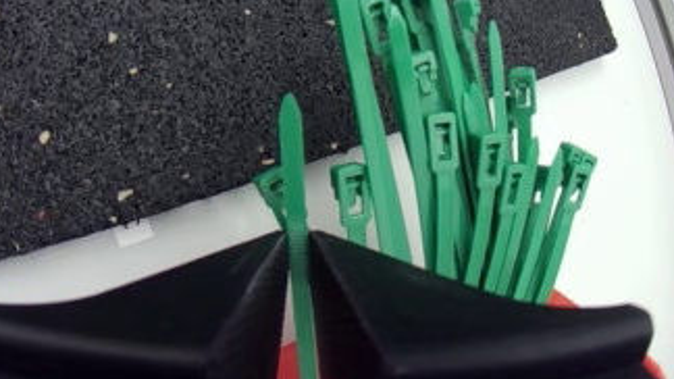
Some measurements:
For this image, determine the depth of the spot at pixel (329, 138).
0.194 m

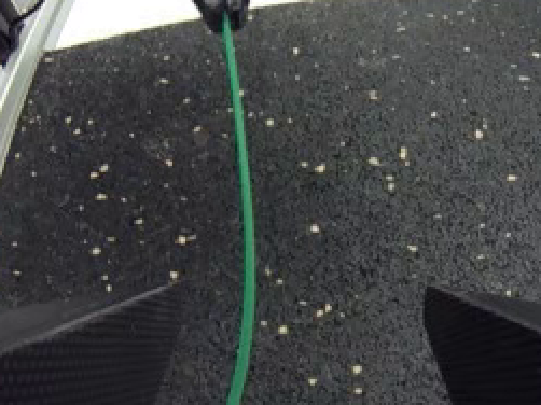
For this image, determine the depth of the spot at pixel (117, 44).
0.389 m

